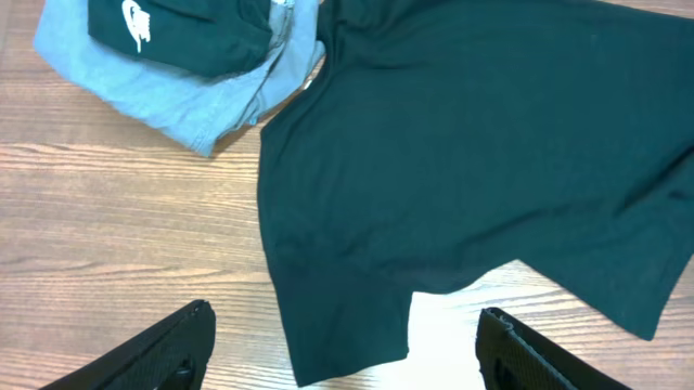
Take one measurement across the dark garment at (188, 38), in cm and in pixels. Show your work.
Real size ≈ 17.9 cm
Endpoints: (94, 38), (270, 38)
Apparent size = 270 − 94 = 176 px
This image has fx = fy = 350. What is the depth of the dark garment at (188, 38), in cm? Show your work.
Depth = focal length × real size / apparent size = 350 × 17.9 / 176 = 35.6 cm
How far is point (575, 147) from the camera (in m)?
0.479
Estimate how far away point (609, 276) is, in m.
0.454
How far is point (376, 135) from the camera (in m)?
0.489
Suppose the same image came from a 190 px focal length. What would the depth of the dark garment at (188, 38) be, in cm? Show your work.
Depth = focal length × real size / apparent size = 190 × 17.9 / 176 = 19.3 cm
